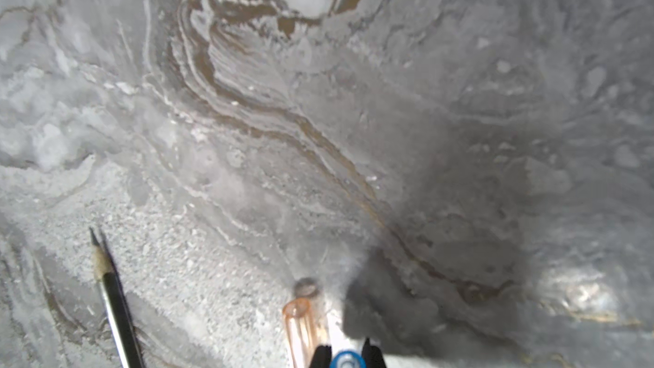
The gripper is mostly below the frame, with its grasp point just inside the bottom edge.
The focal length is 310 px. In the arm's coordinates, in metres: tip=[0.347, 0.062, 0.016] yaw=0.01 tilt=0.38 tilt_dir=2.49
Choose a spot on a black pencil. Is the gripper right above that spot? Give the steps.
Black pencil: pixel (129, 349)
Spot straight below the gripper: (357, 366)
Gap right in the image ≈ -0.110 m
Gap up in the image ≈ -0.027 m (as if seen from straight overhead; perspective puts the point's pixel above the landing spot)
Image right, in the arm's axes = (cos(yaw), sin(yaw)) = (cos(0.01), sin(0.01)) = (1.000, 0.010)
Image up, in the arm's axes = (-sin(yaw), cos(yaw)) = (-0.010, 1.000)
Move = gap right × image right + gap up × image up = -0.110 × (1.000, 0.010) + (-0.027) × (-0.010, 1.000) = (-0.110, -0.028) m
New position = tip + move = (0.347, 0.062) + (-0.110, -0.028) = (0.237, 0.034) m
Distance to move = √((-0.110)² + (-0.028)²) = 0.114 m
Lined up (within 0.02 m)? 0.114 ≥ 0.02, so no
